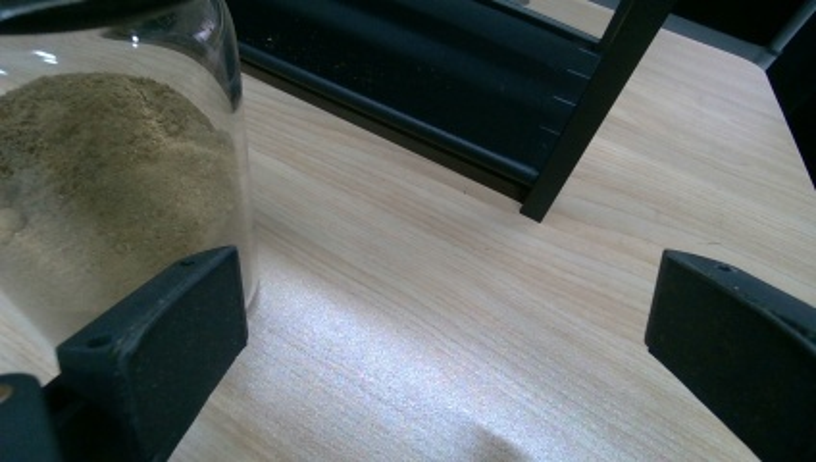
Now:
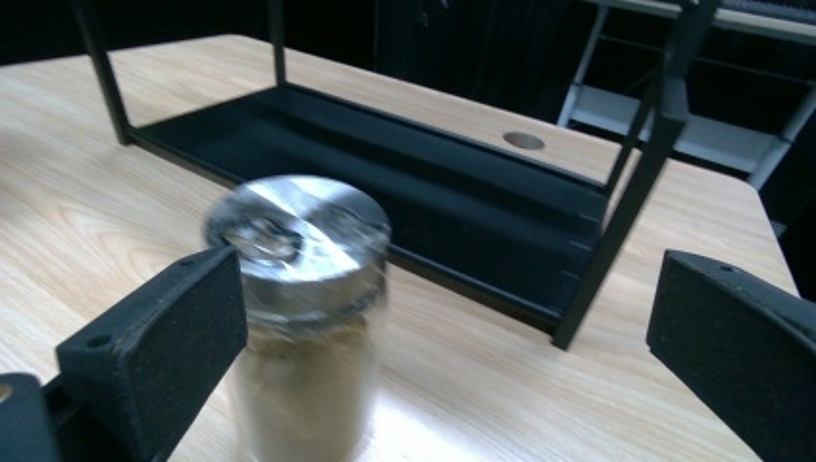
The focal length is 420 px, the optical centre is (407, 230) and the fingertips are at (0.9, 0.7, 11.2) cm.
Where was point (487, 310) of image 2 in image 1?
[441, 169]
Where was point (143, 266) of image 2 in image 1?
out of view
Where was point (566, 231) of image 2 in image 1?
[549, 86]
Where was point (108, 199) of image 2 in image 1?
out of view
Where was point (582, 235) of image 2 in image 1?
[568, 91]
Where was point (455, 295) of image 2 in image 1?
[399, 149]
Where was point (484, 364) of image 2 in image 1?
[428, 232]
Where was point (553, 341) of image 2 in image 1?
[523, 209]
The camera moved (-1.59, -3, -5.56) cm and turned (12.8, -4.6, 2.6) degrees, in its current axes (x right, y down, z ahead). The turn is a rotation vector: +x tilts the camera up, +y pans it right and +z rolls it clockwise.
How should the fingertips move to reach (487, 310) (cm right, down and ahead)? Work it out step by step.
Match in image 1: (441, 169)
Lens distortion: small
With the camera's turn undone = (441, 169) rotated by (-12.8, 4.6, -2.6) degrees = (474, 261)
Shift in y = 261 − 310 = -49 px
Pixels from centre = 261 − 230 = 31 px
Depth = (focal length × move down − pixels from centre × move ahead) / shift = (420 × (-3) − 31 × (-5.56)) / (-49) = (-1260 − (-172.36)) / (-49) = -1087.64 / (-49) = 22.2 cm
Right of the camera = (x − centre x) × depth / focal length = (487 − 407) × 22.2 / 420 = 4.2 cm
Down from the camera = (y − centre y) × depth / focal length = (310 − 230) × 22.2 / 420 = 4.2 cm
Offset = (right, down, depth) − fingertips = (4.2, 4.2, 22.2) − (0.9, 0.7, 11.2) = (3.3, 3.5, 11.0) cm
Between the fingers? no
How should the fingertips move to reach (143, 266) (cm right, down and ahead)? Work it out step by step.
Match in image 1: out of view, so can't triangulate
Depth ≈ 20.5 cm
Right of the camera = (x − centre x) × depth / focal length = (143 − 407) × 20.5 / 420 = -12.9 cm
Down from the camera = (y − centre y) × depth / focal length = (266 − 230) × 20.5 / 420 = 1.8 cm
Offset = (right, down, depth) − fingertips = (-12.9, 1.8, 20.5) − (0.9, 0.7, 11.2) = (-13.8, 1.1, 9.3) cm
Between the fingers? no
